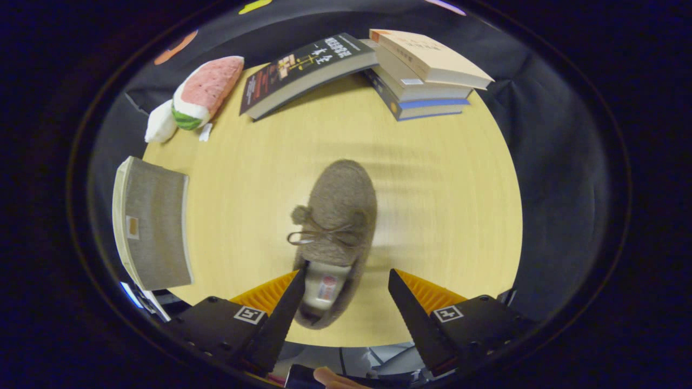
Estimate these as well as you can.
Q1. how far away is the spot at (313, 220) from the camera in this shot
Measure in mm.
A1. 168mm.

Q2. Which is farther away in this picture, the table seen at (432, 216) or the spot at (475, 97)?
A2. The spot at (475, 97).

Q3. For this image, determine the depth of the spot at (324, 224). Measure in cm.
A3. 16.4cm.

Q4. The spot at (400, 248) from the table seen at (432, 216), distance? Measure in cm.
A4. 7.0cm.

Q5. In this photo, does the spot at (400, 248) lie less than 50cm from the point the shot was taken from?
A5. Yep.

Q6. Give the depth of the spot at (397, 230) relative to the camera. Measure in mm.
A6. 223mm.

